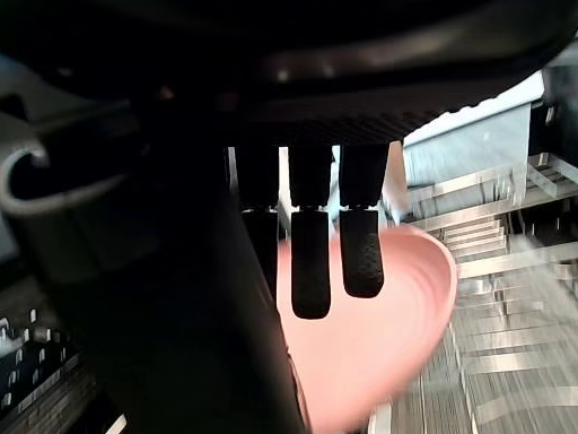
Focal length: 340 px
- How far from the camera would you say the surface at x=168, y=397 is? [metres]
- It's 0.062 m away.
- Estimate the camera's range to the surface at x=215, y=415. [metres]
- The depth is 0.066 m.
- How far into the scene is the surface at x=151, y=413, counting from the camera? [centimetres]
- It's 6.3 cm away.
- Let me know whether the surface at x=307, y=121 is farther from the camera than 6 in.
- nope
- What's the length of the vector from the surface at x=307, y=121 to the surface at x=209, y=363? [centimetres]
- Roughly 4.8 cm in a straight line.
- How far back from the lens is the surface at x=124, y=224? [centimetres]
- About 5.1 cm from the camera.
